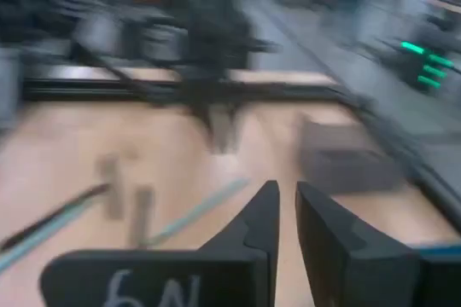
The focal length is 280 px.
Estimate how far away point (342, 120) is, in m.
0.676
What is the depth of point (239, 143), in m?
0.551
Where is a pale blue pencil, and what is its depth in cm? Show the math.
Position in the image: (217, 199)
Opposite edges: (146, 246), (246, 179)
Apparent size = sqrt((246 - 146)^2 + (246 - 179)^2) = 120 px
Actual size: about 18.4 cm
Depth = focal length * actual size / apparent size = 280 * 18.4 / 120 = 42.9 cm
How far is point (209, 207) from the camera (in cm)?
41.1
